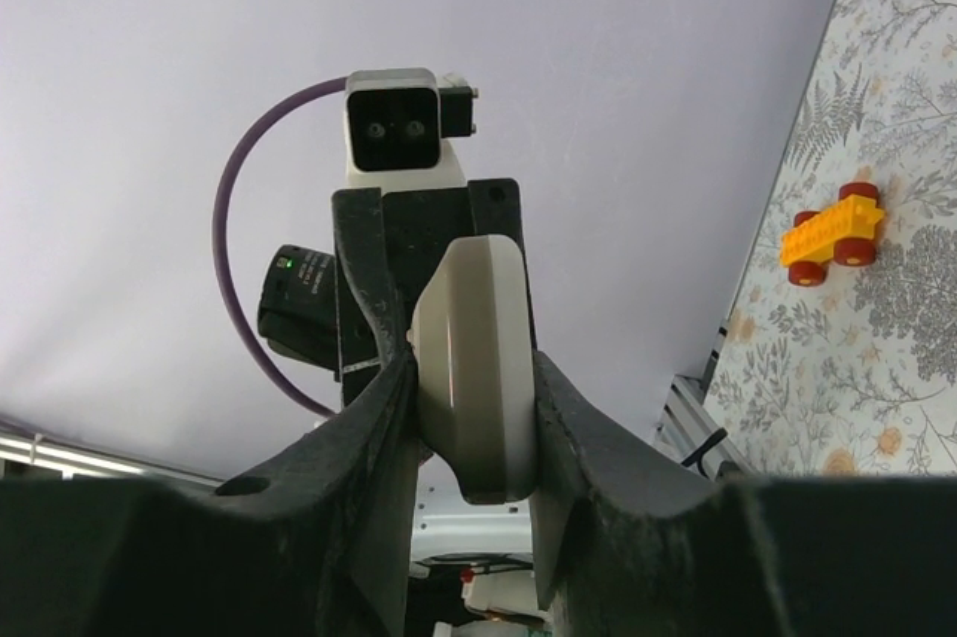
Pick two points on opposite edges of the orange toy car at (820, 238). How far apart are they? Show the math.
Actual size ≈ 9.5 cm
Edges: (780, 255), (884, 213)
Size in the image = √((884 - 780)² + (255 - 213)²) = 112 px
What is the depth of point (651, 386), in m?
0.840
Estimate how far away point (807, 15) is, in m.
0.730
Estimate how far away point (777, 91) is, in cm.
75.0
